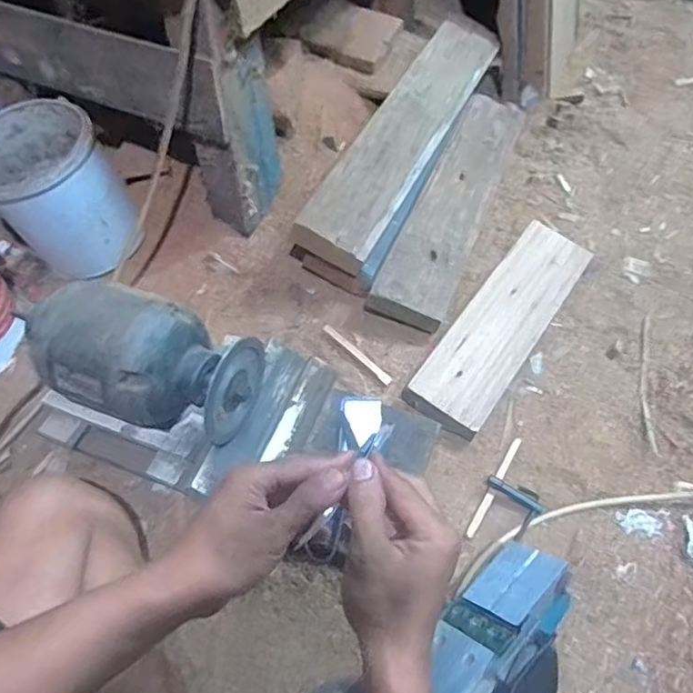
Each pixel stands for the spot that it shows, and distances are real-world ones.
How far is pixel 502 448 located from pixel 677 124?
85.6cm

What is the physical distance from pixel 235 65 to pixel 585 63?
920 millimetres

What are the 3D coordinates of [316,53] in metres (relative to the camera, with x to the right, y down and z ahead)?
(-0.049, -0.502, 1.036)

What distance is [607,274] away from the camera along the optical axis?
0.931 m

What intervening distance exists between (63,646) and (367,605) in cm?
17.7

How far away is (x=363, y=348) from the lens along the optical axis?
0.856 metres

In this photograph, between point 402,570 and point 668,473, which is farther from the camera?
point 668,473

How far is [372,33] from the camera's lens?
3.649ft

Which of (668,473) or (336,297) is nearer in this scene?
(668,473)

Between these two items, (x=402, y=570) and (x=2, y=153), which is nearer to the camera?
(x=402, y=570)

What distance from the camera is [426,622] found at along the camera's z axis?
354 mm

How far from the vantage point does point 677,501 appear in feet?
2.339

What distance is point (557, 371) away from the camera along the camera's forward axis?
2.708ft

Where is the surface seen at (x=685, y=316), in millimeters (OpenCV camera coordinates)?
(515, -45, 877)

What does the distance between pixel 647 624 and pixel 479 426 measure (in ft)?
0.956

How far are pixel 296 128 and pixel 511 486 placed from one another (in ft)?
2.108

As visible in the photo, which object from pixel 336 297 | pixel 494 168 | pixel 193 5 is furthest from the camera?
pixel 494 168

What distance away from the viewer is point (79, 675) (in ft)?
1.110

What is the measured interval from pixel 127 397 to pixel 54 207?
0.370 m

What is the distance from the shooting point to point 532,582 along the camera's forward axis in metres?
0.566

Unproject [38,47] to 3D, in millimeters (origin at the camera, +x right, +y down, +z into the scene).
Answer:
(-444, -431, 890)

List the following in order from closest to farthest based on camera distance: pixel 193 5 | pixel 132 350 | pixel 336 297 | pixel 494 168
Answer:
pixel 132 350 → pixel 193 5 → pixel 336 297 → pixel 494 168

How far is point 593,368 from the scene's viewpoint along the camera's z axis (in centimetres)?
82.8
